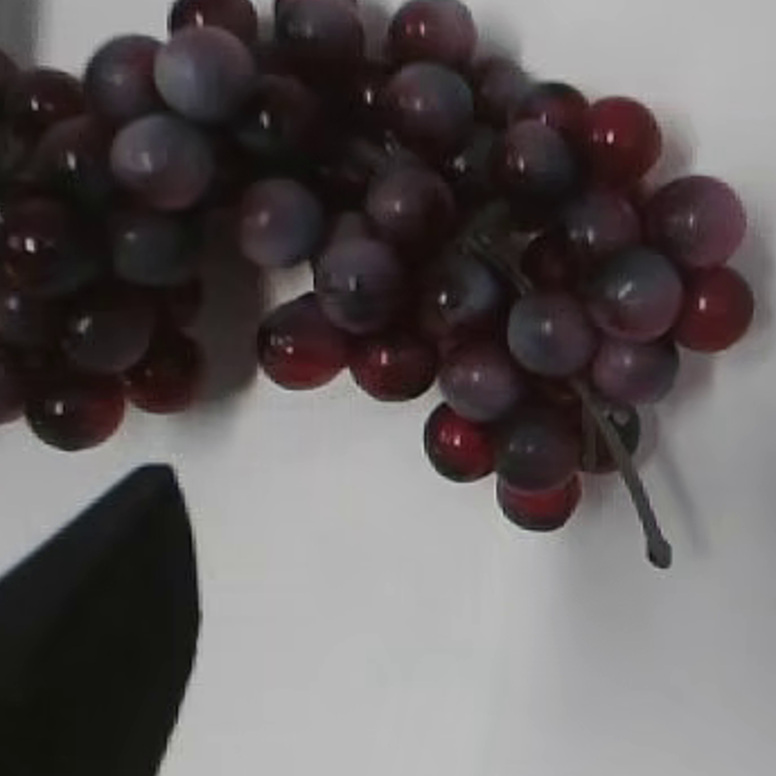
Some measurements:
Question: To pick up the grape @ (693, 215), how wide is it across? Give it in centimeters. Format: JSON
Answer: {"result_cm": 1.9}

Question: In this picture, how far from the camera is the grape @ (693, 215)? Give it in centimeters. Format: JSON
Answer: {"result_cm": 21.4}

